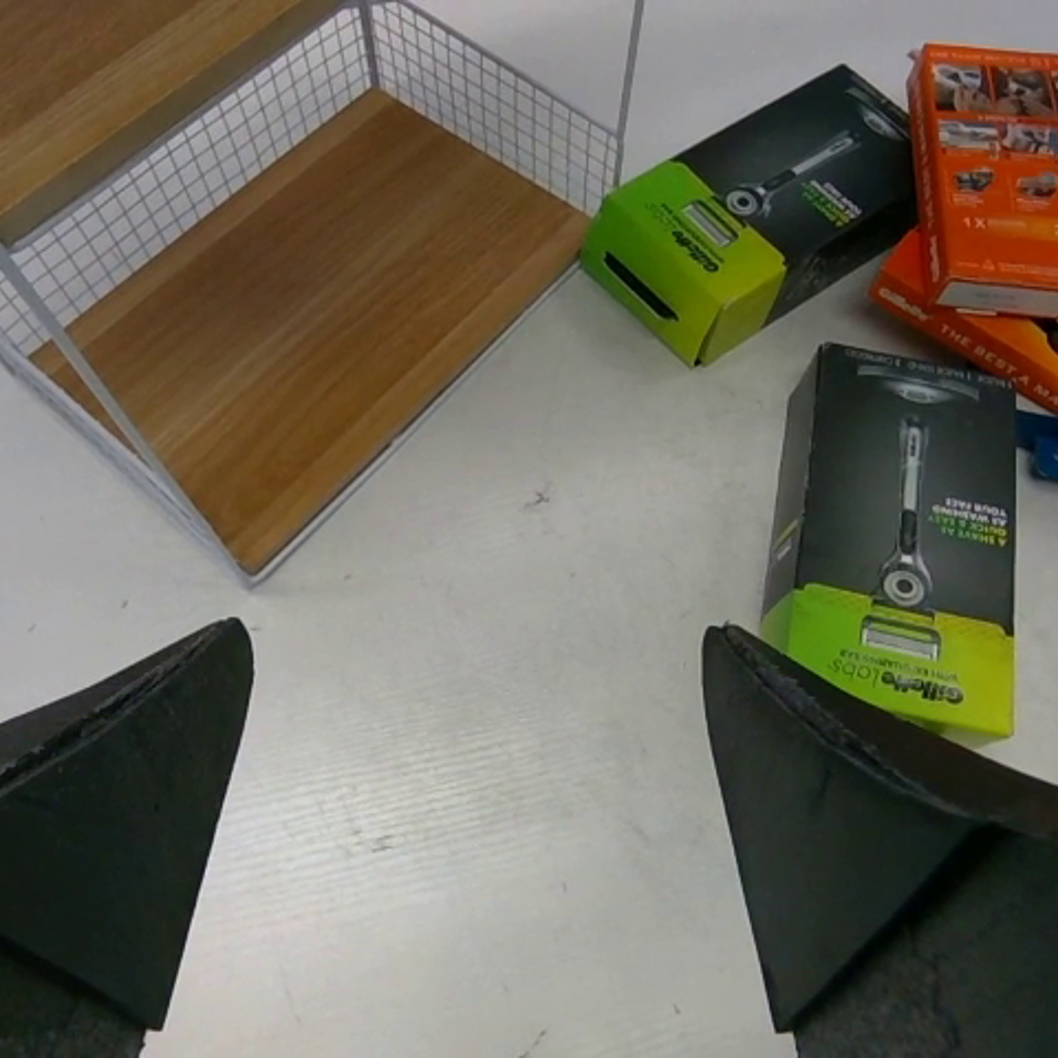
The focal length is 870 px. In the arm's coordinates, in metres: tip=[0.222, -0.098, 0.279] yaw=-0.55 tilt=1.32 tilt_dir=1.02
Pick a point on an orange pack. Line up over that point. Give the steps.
Orange pack: pixel (1030, 210)
Where the gripper would land: (497, 825)
Gap right in the image: about 0.261 m
Gap up in the image: about 0.284 m
Image right, in the arm's axes = (cos(yaw), sin(yaw)) = (cos(-0.55), sin(-0.55)) = (0.853, -0.523)
Image up, in the arm's axes = (-sin(yaw), cos(yaw)) = (0.523, 0.853)
Move = gap right * image right + gap up * image up = 0.261 * (0.853, -0.523) + 0.284 * (0.523, 0.853) = (0.371, 0.106) m
Target = tip + move = (0.222, -0.098) + (0.371, 0.106) = (0.593, 0.008) m
Distance to move = sqrt(0.371^2 + 0.106^2) = 0.386 m
Already lined up (within 0.02 m)? 0.386 >= 0.02, so no
